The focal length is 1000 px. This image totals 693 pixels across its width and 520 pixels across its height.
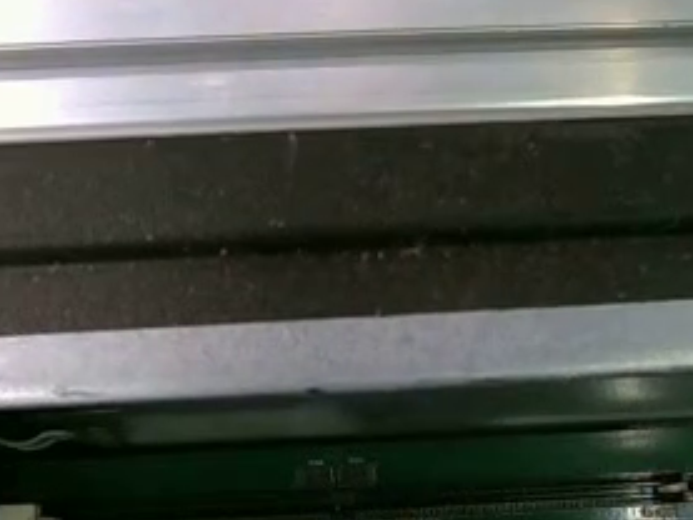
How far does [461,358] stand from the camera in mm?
69

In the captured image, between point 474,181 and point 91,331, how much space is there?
0.093ft

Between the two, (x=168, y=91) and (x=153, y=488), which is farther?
(x=168, y=91)

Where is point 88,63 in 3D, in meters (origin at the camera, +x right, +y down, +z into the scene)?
(-0.067, -0.050, 0.258)

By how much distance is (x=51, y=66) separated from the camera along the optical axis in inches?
10.16

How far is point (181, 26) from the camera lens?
0.262 metres

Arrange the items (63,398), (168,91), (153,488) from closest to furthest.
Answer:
1. (63,398)
2. (153,488)
3. (168,91)

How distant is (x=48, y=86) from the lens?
10.10 inches

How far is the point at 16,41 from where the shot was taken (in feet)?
0.851

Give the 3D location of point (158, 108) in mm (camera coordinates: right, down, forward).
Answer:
(-48, -38, 256)

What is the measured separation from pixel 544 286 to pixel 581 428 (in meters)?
0.153

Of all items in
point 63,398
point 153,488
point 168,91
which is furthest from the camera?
point 168,91

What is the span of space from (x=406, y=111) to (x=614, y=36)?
0.059m

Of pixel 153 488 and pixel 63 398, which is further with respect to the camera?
pixel 153 488

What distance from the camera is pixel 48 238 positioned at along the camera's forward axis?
6.7 centimetres

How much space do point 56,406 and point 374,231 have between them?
25 millimetres

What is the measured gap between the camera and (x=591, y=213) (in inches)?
2.76

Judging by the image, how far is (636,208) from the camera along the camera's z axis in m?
0.070

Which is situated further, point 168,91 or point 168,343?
point 168,91

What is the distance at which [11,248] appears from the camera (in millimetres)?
67

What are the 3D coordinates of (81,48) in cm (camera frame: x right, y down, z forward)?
(-6.9, -5.4, 26.0)
